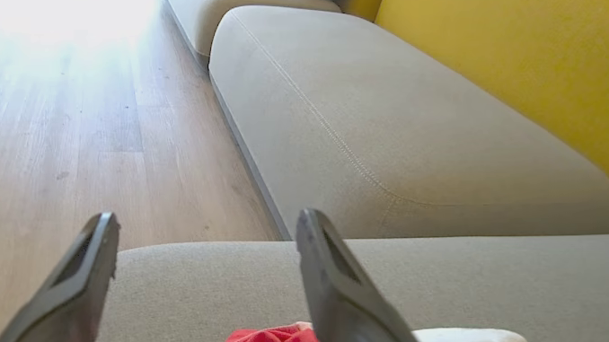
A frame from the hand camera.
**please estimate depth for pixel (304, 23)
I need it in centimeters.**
roughly 129.4 cm

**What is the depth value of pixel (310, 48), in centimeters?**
roughly 112.1 cm

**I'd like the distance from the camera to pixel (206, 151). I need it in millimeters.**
roughly 1284 mm

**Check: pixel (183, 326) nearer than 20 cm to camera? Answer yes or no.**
no

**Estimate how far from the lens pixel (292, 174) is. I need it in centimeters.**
roughly 92.0 cm

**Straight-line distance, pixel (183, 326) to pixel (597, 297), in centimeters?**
roughly 44.7 cm

